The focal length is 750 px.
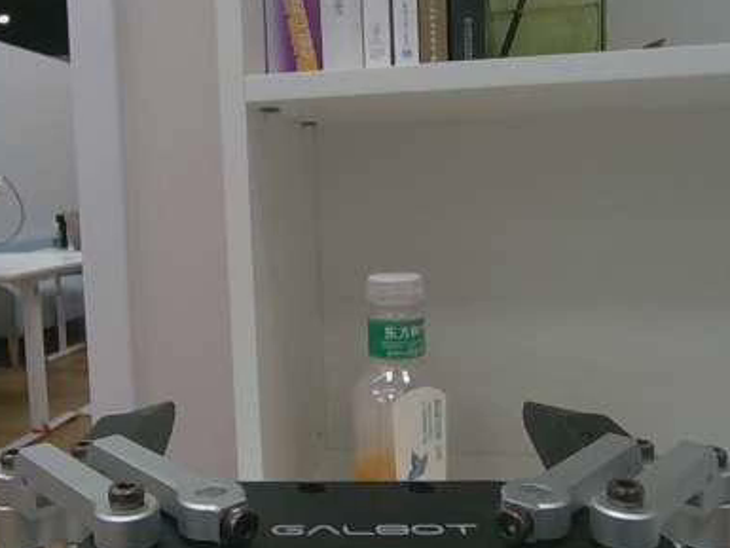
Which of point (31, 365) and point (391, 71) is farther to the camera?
point (31, 365)

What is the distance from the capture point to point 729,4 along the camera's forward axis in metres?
0.672

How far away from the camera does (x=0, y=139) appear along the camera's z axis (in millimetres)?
4913

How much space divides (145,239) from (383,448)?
15.49 inches

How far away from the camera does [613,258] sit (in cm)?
71.3

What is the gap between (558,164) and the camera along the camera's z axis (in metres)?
0.708

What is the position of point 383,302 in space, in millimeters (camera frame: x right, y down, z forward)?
(12, 19, 520)

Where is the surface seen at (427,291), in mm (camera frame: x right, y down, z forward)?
(60, 16, 738)

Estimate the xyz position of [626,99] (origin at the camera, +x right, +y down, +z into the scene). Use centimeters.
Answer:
(20.2, -13.6, 58.9)

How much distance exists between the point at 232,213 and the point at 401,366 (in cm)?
15.8

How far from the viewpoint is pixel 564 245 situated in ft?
2.355

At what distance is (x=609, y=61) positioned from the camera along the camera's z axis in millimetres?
466

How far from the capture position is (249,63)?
1.659ft

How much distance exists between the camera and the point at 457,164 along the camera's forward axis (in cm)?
72.0

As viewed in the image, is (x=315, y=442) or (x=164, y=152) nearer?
(x=315, y=442)

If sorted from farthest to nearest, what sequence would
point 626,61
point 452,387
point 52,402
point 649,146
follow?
point 52,402 → point 452,387 → point 649,146 → point 626,61

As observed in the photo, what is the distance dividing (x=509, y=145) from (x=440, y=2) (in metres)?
0.217

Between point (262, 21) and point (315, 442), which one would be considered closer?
point (262, 21)

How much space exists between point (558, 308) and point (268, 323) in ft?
1.018

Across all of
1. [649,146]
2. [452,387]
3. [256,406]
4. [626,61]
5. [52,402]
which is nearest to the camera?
[626,61]

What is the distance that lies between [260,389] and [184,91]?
0.371 meters

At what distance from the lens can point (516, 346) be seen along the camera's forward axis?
735 mm

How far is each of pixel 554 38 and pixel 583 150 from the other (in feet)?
0.508
